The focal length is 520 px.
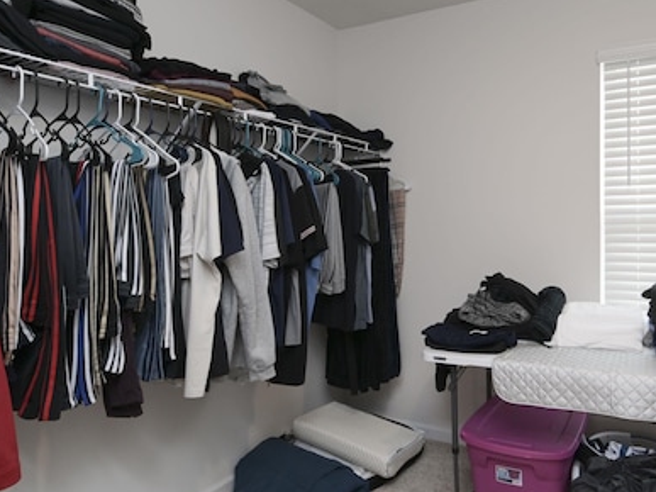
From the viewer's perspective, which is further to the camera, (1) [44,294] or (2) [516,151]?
(2) [516,151]

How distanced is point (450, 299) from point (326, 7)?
69.6 inches

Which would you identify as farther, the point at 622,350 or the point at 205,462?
the point at 205,462

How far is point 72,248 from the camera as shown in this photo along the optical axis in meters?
1.53

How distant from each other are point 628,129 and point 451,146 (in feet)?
2.99

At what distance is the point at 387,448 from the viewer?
2.49 metres

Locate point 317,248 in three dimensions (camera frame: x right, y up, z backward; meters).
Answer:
(-0.03, -0.01, -2.15)

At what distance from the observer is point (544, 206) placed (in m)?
2.52

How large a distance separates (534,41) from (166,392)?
7.84 ft

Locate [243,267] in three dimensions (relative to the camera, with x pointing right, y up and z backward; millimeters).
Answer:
(-284, -75, -1891)

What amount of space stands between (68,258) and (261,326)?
67 cm

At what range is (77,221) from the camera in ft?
5.17

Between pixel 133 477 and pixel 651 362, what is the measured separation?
2.02 meters

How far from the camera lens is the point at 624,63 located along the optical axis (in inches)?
90.6

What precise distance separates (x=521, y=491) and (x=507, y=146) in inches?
65.0

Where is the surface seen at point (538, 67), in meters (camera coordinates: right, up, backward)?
(1.08, 0.92, -2.52)

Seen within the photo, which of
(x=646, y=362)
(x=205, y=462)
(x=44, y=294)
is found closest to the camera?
(x=44, y=294)

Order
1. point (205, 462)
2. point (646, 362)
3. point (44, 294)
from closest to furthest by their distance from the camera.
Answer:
point (44, 294) < point (646, 362) < point (205, 462)

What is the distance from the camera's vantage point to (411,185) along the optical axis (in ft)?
9.77

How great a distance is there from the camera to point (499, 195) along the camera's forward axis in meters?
2.67

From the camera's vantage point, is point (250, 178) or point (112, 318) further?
point (250, 178)

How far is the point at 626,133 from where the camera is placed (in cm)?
231

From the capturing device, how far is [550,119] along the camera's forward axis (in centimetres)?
249
